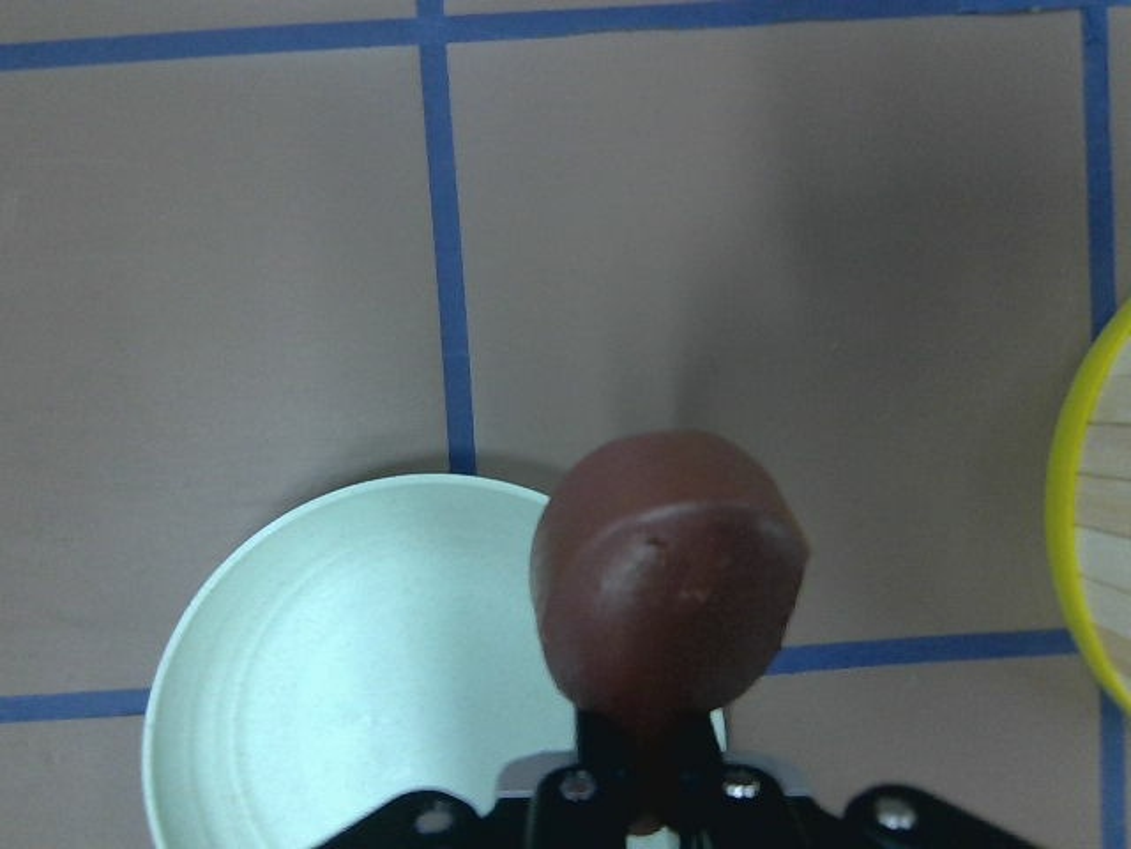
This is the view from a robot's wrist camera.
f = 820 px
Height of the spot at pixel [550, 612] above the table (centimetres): 17
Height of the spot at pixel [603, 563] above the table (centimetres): 18
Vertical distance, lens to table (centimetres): 30
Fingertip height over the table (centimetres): 15
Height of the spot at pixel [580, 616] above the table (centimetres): 18
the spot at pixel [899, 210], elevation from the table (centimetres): 0
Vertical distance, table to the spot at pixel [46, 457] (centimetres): 0
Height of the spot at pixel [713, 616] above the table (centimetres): 18
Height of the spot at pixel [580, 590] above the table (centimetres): 18
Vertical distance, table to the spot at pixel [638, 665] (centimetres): 18
